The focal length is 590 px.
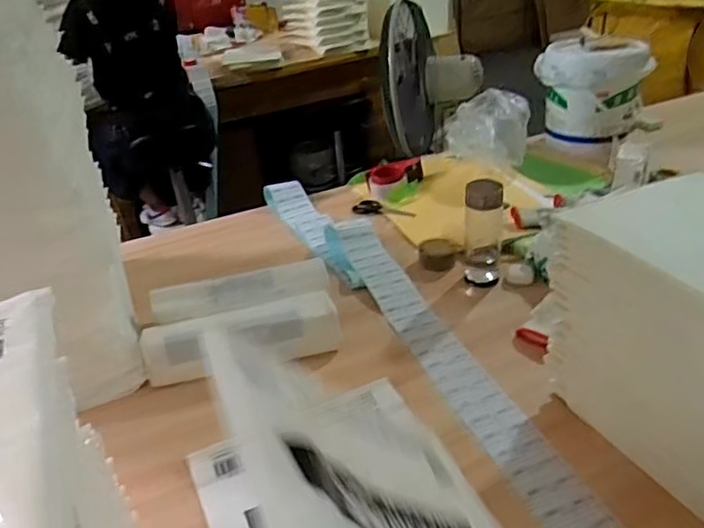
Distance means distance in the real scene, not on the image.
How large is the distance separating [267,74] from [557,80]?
4.799ft

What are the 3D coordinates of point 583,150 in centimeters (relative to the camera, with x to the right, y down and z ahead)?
(57.1, -28.1, 146.1)

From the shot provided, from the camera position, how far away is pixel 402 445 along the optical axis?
52.8 centimetres

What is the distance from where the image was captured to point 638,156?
48.92 inches

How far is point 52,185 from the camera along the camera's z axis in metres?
0.72

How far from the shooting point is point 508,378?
2.889 feet

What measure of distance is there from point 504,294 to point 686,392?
0.44 meters

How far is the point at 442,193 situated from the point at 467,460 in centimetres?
74.1

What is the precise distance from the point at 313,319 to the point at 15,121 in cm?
47.2

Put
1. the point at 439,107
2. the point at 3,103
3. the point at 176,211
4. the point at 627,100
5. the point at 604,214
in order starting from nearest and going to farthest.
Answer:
the point at 3,103 → the point at 604,214 → the point at 627,100 → the point at 439,107 → the point at 176,211

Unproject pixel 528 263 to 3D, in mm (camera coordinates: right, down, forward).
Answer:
(318, -2, 1063)

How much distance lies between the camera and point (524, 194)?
4.376 feet

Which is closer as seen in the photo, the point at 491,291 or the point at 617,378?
the point at 617,378

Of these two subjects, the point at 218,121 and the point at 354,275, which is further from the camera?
the point at 218,121

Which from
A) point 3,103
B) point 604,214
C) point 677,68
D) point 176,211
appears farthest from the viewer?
point 176,211

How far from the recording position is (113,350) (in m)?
0.84

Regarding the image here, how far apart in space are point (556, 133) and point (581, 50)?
20.3cm

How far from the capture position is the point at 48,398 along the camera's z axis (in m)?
0.37

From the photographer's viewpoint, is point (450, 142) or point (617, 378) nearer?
point (617, 378)

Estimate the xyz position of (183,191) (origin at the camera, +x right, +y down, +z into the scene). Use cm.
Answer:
(-64.7, -27.9, 225.4)

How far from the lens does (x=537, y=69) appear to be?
1.50m

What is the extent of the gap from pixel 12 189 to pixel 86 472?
361mm

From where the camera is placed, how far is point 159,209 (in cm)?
254.8
